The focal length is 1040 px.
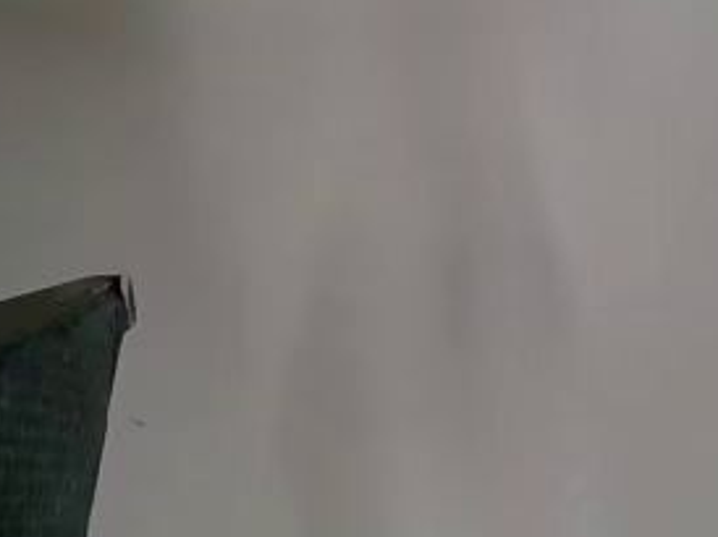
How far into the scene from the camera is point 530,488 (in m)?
0.14

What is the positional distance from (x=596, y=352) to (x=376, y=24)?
0.238 ft

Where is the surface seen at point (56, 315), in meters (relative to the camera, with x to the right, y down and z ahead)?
(-0.024, 0.004, 0.086)

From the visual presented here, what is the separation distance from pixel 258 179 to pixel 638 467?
0.240 ft

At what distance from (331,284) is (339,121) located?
32 millimetres

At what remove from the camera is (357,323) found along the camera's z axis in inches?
6.14

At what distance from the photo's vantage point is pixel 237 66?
0.18m

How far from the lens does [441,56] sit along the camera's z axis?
18.7 cm

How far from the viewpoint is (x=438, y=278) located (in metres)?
0.16

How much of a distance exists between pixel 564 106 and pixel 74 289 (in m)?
0.11

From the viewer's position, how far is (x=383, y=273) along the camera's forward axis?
0.16 metres

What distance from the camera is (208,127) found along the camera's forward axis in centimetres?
17.0

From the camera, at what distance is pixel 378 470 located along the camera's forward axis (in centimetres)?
14.3

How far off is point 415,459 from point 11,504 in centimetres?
7.7

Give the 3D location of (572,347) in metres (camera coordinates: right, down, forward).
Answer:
(0.033, 0.012, 0.159)

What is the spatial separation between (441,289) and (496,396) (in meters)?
0.02

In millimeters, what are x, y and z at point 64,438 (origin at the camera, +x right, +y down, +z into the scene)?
(-24, 14, 86)

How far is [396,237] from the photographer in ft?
0.54
